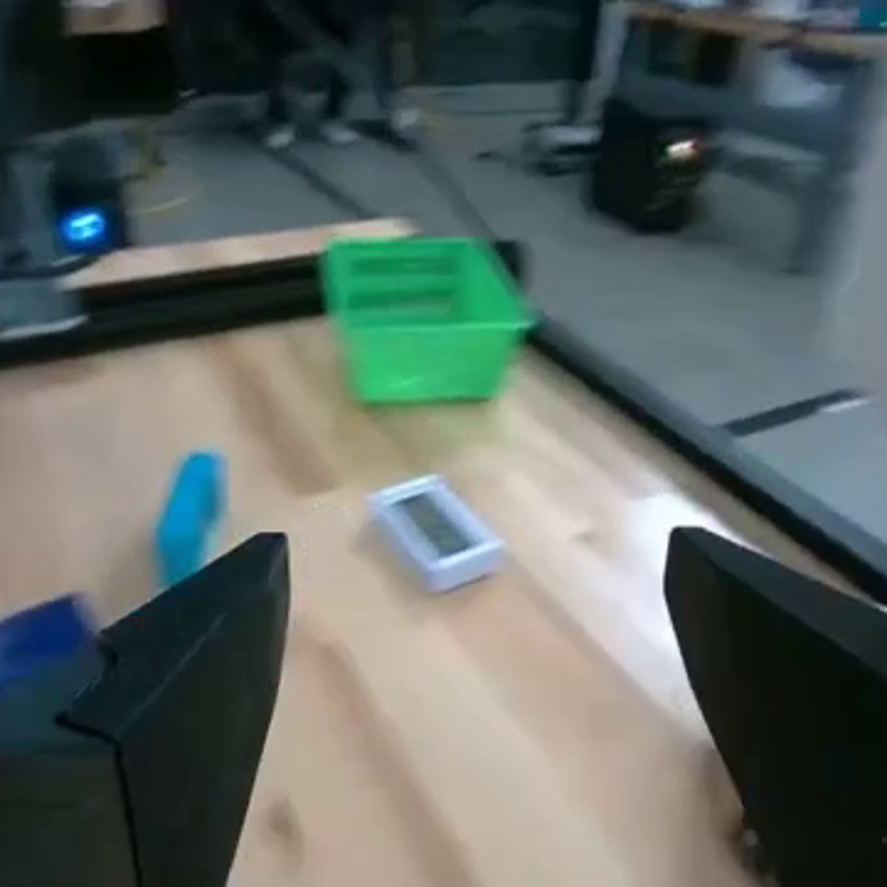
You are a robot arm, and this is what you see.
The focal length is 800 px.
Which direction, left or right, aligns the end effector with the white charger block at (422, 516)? Left, as far as I can tell.
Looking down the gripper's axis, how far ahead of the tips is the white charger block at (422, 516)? That'd be 24.9 centimetres.
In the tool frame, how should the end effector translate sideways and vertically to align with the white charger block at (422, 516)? The gripper should go 1.0 centimetres to the left and 11.3 centimetres down.
